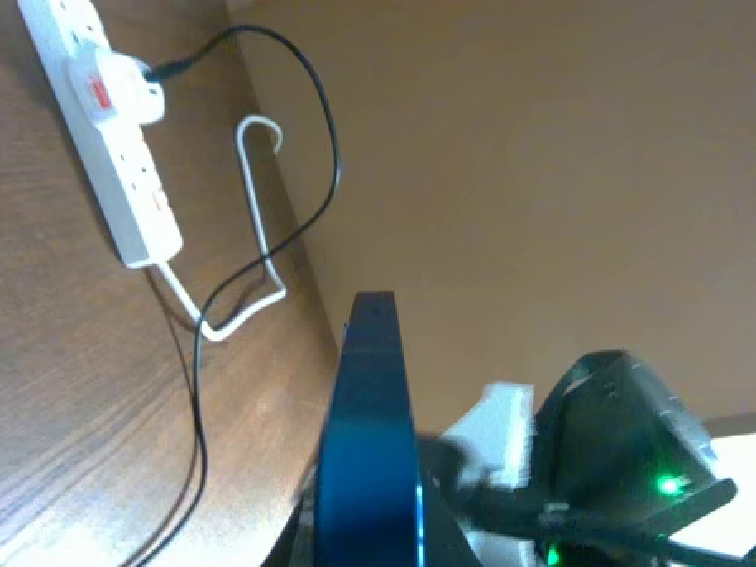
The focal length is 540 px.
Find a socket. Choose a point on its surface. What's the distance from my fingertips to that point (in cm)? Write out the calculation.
Where the fingertips would meet: at (373, 488), depth ≈ 9.5 cm
Socket: at (110, 101), depth ≈ 36.1 cm
Forward = object depth - fingertip depth = 36.1 - 9.5 = 26.6 cm
Right of the fingertips ≈ -18.1 cm
Down from the fingertips ≈ -16.7 cm
Straight-line distance = sqrt(forward^2 + right^2 + down^2) = sqrt(26.6^2 + (-18.1)^2 + (-16.7)^2) = 36.2 cm
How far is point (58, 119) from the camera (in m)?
0.373
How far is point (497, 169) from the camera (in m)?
0.769
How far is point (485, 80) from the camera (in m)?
0.735
